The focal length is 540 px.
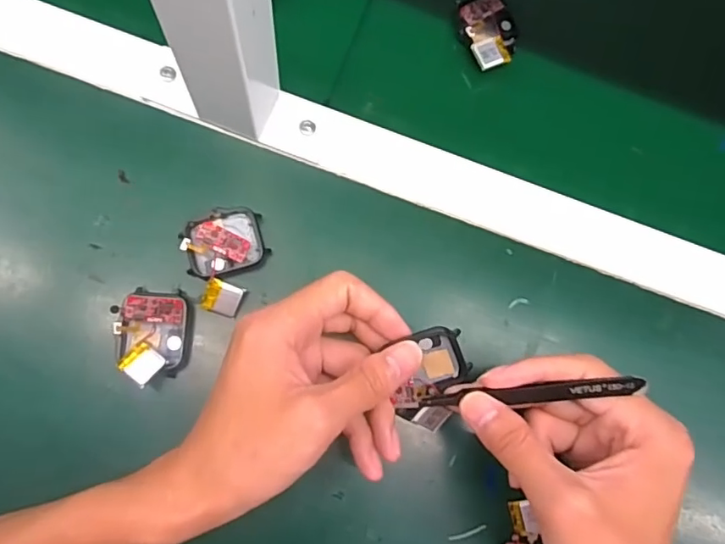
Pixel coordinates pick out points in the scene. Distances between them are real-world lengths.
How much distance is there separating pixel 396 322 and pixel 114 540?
16.0 cm

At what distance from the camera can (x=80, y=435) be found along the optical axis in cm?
30.1

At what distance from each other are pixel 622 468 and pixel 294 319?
6.36 inches

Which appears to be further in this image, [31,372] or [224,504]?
[31,372]

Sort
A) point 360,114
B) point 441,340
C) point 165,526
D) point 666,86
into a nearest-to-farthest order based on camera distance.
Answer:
point 165,526, point 441,340, point 360,114, point 666,86

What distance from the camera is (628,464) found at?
0.786ft

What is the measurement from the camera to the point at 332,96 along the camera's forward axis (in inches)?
14.14

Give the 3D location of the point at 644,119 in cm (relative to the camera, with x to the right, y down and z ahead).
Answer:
(19.3, -10.4, 36.8)

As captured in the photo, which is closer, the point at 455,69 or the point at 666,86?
the point at 455,69

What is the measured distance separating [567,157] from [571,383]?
0.178 meters

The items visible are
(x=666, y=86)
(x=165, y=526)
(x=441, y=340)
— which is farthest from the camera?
(x=666, y=86)

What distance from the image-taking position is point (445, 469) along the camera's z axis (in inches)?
12.56

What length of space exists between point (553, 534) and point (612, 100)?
28.7 cm

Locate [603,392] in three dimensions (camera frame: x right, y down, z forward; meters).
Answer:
(0.113, 0.057, 0.253)

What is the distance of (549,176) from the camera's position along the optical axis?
366 millimetres

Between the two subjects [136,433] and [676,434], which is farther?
[136,433]

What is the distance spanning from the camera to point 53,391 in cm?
30.6

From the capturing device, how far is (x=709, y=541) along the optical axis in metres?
0.326

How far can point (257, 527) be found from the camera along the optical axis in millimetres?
302

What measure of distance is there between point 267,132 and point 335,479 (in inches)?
8.41

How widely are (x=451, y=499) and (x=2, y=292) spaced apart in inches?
11.33

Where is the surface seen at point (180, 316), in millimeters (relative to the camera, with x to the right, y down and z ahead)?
(-104, 25, 309)

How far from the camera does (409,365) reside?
266 millimetres
